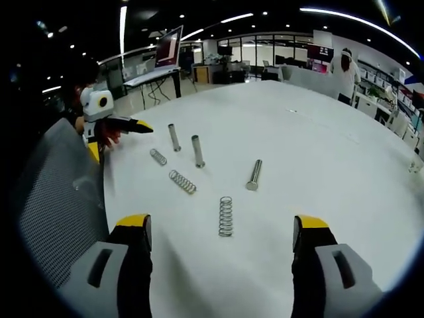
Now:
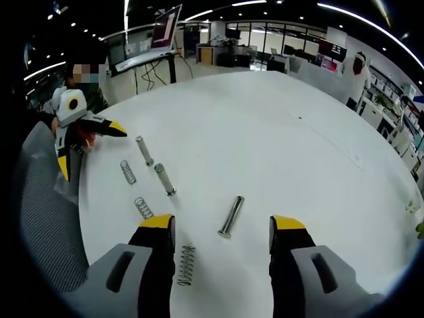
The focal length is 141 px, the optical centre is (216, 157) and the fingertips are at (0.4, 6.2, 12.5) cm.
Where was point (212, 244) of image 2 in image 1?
[243, 196]
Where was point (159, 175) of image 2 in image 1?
[194, 144]
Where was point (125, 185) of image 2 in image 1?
[156, 167]
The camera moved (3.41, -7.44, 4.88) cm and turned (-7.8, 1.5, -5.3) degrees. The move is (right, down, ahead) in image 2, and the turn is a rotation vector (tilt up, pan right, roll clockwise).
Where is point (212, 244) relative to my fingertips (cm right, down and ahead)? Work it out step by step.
In image 1: (243, 196)
Lens distortion: too large to triangulate
Estimated depth ≈ 14.8 cm
Right of the camera ≈ -0.6 cm
Down from the camera ≈ 10.6 cm
From the fingertips = (right, down, depth) - fingertips = (-0.6, 10.6, 14.8) - (0.4, 6.2, 12.5) = (-1.0, 4.4, 2.3) cm
Between the fingers? no
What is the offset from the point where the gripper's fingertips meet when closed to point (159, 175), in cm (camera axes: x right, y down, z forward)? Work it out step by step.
In image 1: (194, 144)
Lens distortion: small
With the camera's turn undone = (194, 144) rotated by (7.8, -1.5, 5.3) degrees = (192, 122)
Shift in y = 122 - 175 = -53 px
Pixels from centre = 122 - 157 = -35 px
Depth = (focal length × move down - pixels from centre × move ahead) / shift = (141 × (-7.44) - (-35) × 4.88) / (-53) = (-1049.04 - (-170.8)) / (-53) = -878.24 / (-53) = 16.6 cm
Right of the camera ≈ -7.2 cm
Down from the camera ≈ 2.2 cm
From the fingertips = (right, down, depth) - fingertips = (-7.2, 2.2, 16.6) - (0.4, 6.2, 12.5) = (-7.6, -4.0, 4.1) cm
Between the fingers? no
